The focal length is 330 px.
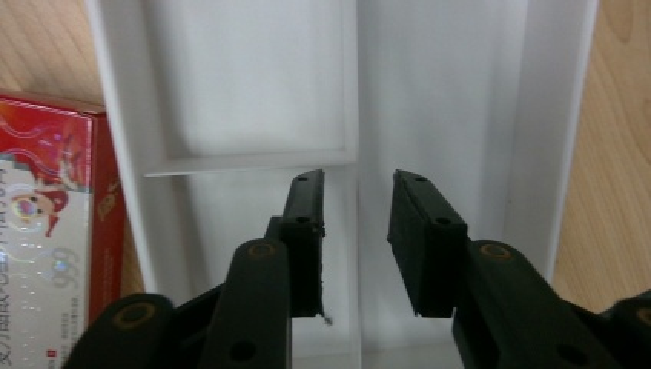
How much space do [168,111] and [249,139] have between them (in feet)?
0.11

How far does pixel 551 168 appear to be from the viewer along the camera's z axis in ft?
0.47

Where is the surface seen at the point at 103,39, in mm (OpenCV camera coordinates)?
(-67, -44, 100)

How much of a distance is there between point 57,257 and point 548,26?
0.677 ft

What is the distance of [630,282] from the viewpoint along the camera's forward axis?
0.579 feet

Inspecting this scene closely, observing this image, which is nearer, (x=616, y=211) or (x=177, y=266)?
(x=177, y=266)

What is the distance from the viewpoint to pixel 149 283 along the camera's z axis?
11.1 cm

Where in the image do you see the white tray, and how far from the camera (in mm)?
(246, 77), 131 mm

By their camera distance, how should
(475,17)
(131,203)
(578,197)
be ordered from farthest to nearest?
(578,197), (475,17), (131,203)

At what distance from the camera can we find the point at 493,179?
0.15 m

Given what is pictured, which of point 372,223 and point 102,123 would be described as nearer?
point 102,123

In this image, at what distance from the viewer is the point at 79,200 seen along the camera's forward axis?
0.378ft

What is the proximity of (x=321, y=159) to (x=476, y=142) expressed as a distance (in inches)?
2.74

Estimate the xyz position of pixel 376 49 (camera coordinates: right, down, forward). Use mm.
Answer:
(21, -53, 133)

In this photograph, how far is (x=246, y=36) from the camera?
127mm

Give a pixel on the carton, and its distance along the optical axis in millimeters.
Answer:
[46,231], 117 millimeters

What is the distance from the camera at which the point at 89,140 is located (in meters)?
0.11

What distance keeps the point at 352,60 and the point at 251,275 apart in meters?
0.10

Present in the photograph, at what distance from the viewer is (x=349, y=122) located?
0.453ft
